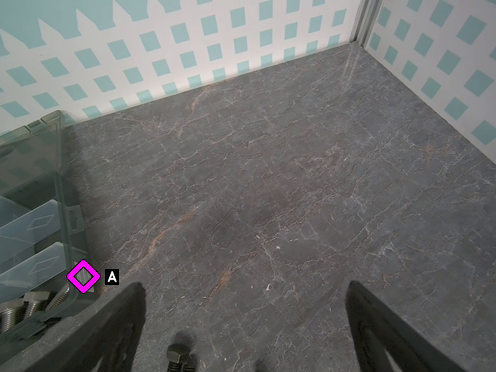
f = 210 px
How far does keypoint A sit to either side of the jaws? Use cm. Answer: Left 19.5 cm
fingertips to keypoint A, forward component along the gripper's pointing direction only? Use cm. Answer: 11.6 cm
